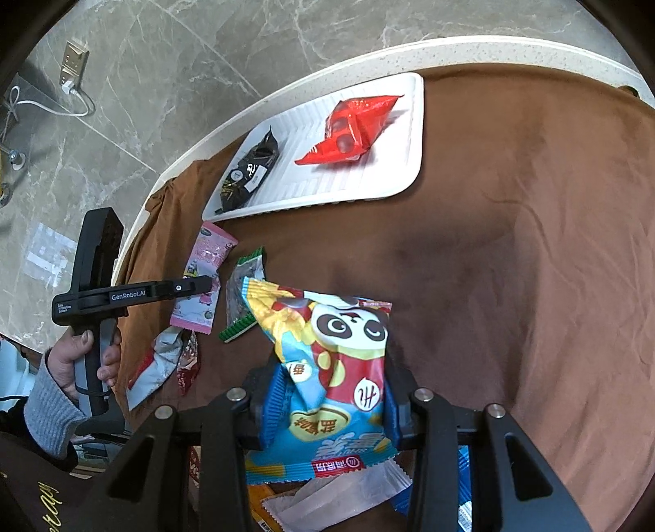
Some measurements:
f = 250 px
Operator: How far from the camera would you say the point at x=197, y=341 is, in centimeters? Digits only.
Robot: 25.1
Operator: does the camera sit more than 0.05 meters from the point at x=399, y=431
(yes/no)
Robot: yes
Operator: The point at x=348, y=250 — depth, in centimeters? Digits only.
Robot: 19.0
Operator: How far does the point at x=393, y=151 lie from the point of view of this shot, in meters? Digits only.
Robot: 0.205
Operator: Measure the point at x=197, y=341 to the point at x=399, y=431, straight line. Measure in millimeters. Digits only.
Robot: 254
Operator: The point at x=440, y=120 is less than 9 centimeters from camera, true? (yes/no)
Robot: no
